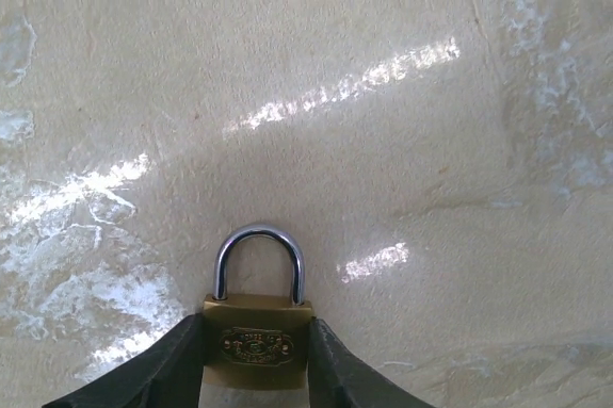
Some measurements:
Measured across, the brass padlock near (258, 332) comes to 4 cm.
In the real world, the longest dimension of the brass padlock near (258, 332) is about 6 cm.
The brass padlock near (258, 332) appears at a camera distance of 14 cm.
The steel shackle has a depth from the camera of 14 cm.
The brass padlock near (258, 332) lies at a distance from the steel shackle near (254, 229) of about 4 cm.
